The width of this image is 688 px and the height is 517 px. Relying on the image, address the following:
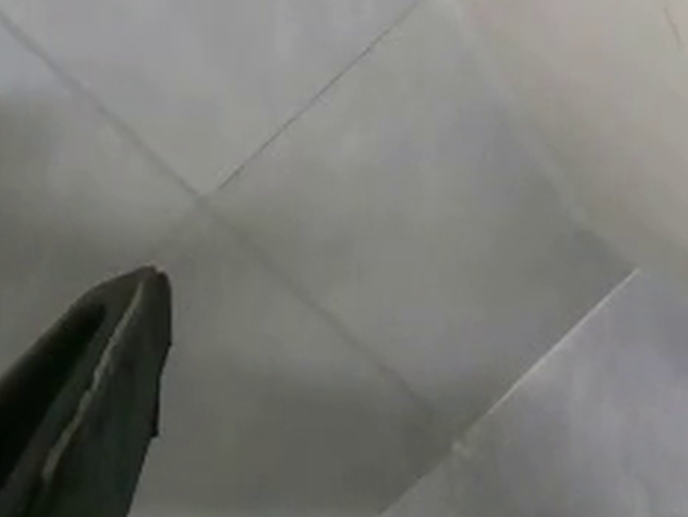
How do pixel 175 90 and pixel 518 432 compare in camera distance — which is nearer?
pixel 175 90

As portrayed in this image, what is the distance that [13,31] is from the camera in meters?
0.53

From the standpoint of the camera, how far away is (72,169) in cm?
59.9

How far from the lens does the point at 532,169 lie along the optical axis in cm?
73.9

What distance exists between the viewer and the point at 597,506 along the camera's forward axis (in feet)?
2.61

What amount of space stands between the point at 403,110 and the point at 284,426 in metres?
0.29

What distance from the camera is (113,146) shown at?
59.7 centimetres

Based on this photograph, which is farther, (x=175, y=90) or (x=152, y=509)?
(x=152, y=509)

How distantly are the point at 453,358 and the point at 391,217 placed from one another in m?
0.18

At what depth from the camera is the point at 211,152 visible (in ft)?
2.04

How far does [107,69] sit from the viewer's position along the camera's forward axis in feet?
1.85

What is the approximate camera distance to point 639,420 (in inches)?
31.79

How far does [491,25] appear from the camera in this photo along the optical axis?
2.006 ft

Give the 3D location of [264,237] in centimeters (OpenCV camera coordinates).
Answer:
(-5.2, -1.3, 68.1)

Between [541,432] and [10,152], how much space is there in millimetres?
510

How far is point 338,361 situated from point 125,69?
12.11 inches

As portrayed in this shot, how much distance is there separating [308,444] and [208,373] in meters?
0.13

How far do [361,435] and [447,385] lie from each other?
8.7cm

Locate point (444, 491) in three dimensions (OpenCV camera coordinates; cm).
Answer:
(9.6, 21.9, 89.3)

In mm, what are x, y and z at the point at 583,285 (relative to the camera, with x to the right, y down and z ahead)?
(214, 24, 841)
